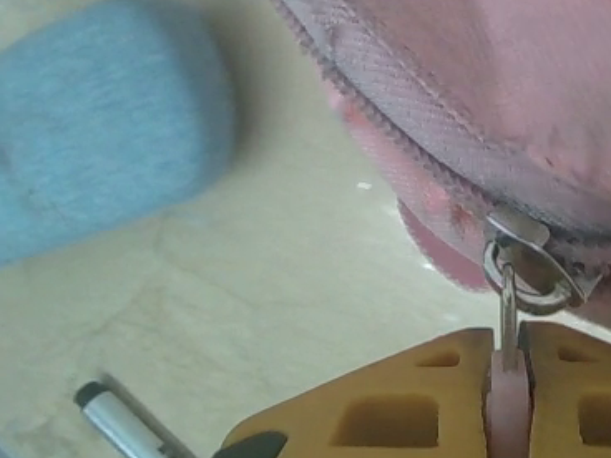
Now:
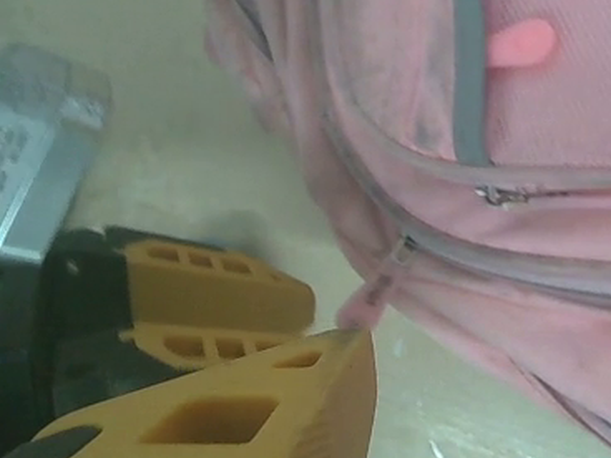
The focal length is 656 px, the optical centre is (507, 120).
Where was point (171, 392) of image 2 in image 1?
on the gripper
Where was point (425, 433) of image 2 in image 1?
hidden
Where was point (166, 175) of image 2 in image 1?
out of view
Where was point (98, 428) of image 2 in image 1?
on the gripper
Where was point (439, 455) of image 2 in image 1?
hidden
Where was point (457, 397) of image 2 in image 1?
hidden
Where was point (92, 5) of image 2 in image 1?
out of view
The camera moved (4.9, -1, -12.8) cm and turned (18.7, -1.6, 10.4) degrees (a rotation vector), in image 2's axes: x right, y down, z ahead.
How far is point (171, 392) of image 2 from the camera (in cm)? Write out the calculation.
Same point in image 1: it moves with the camera, so can't triangulate
Depth by eye ~ 7.2 cm
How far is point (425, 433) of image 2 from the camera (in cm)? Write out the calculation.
Same point in image 1: hidden, so can't triangulate
Depth by eye ~ 26.9 cm
